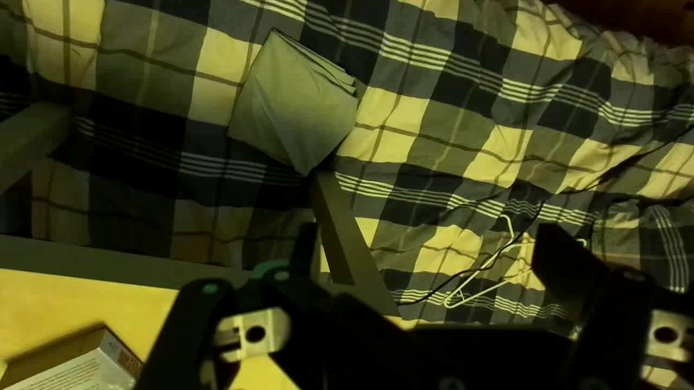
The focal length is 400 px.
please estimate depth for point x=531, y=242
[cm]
About 104.9 cm

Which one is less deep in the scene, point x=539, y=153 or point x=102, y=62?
Point x=102, y=62

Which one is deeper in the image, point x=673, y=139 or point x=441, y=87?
Point x=673, y=139

